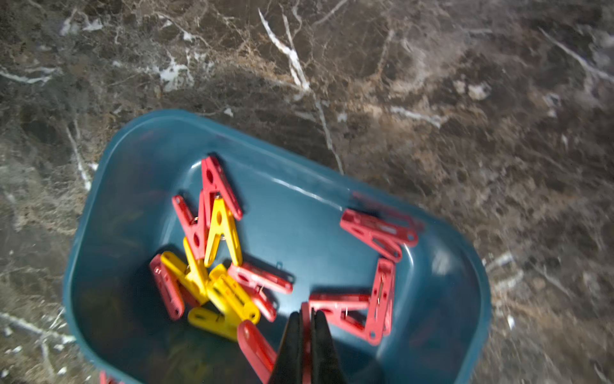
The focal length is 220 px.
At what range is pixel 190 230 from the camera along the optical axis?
185 millimetres

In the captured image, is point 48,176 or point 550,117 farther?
point 48,176

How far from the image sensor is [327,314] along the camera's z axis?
6.96 inches

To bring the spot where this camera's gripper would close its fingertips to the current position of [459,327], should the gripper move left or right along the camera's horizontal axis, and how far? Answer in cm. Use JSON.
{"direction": "right", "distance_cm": 9.1}

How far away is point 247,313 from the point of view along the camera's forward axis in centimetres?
16.9

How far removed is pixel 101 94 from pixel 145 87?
4.6 cm

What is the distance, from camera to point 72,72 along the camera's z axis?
20.8 cm

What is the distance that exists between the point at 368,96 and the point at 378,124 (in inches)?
0.93

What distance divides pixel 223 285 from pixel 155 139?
0.116m

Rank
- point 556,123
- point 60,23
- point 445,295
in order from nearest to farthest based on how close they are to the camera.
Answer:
1. point 445,295
2. point 556,123
3. point 60,23

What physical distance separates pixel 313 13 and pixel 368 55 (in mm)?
59

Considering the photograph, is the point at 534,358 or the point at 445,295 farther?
the point at 534,358

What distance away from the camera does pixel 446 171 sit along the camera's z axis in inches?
7.01

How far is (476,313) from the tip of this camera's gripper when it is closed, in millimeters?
97

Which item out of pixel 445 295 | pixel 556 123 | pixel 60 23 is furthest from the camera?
pixel 60 23

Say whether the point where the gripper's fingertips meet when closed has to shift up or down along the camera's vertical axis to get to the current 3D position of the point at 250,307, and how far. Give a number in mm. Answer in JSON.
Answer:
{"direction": "down", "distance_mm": 31}

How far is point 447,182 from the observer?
17.8cm

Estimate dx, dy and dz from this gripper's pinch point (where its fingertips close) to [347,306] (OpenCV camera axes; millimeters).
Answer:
(35, 31, 79)

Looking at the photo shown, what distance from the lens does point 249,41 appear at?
7.50 inches

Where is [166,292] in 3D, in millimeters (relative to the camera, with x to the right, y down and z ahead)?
(-115, 74, 180)

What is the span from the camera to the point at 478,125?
0.175 meters

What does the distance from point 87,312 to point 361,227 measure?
20.2cm

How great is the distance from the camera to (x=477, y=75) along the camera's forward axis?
174 millimetres

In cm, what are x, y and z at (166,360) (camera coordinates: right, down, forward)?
(-10.4, 11.5, 16.3)

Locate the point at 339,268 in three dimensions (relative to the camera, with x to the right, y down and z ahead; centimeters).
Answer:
(3.1, 5.7, 18.5)

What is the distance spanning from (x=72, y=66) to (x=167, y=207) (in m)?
0.162

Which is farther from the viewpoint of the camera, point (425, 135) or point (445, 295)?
point (425, 135)
